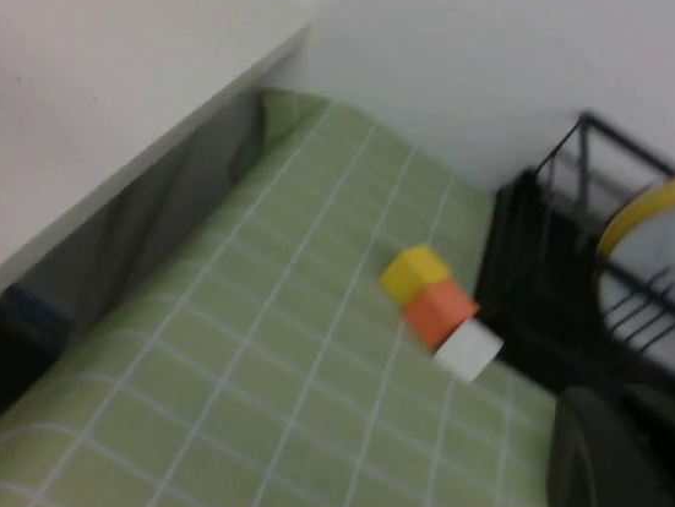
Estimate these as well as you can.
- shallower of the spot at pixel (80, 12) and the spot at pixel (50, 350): The spot at pixel (80, 12).
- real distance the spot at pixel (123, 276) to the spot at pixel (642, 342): 25.2 in.
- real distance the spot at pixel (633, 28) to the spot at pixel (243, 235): 16.6 in.
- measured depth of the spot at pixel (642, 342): 26.6 in.
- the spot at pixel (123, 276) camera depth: 38.7 in.
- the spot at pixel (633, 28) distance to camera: 27.5 in.
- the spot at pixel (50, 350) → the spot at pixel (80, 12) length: 34.5 in.
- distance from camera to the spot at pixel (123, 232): 36.9 in.
